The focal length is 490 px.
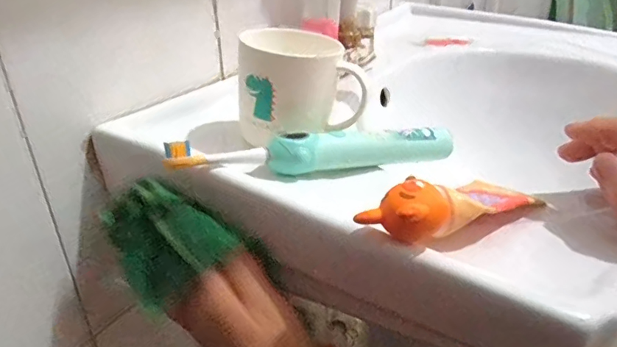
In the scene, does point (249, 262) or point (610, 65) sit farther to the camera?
point (610, 65)

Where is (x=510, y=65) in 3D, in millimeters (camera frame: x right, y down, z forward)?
(262, -140, 633)

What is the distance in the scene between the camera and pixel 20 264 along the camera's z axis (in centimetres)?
35.7

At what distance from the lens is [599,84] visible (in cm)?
56.2

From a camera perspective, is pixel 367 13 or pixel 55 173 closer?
pixel 55 173

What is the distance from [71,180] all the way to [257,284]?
17.4 cm

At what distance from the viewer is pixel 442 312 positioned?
26.4cm

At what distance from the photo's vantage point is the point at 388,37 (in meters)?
0.821

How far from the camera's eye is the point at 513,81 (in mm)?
618

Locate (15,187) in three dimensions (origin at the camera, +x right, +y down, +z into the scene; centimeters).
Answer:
(-20.2, 1.0, 33.6)

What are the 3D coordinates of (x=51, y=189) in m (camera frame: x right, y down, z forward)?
(-0.188, 0.012, 0.355)

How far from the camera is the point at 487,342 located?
10.16 inches

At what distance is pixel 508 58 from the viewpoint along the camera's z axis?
0.641 meters

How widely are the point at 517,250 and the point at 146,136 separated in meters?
0.278

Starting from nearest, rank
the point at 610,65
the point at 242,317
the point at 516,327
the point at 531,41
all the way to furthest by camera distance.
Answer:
1. the point at 516,327
2. the point at 242,317
3. the point at 610,65
4. the point at 531,41

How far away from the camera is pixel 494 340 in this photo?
0.255 metres

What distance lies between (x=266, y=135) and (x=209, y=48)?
14.3 cm

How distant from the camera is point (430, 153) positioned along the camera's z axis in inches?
15.09

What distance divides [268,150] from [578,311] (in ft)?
0.661

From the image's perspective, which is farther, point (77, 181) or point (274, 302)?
point (77, 181)

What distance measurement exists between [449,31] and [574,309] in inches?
23.16

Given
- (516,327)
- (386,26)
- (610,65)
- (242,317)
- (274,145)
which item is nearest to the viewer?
(516,327)

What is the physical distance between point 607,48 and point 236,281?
1.866 feet
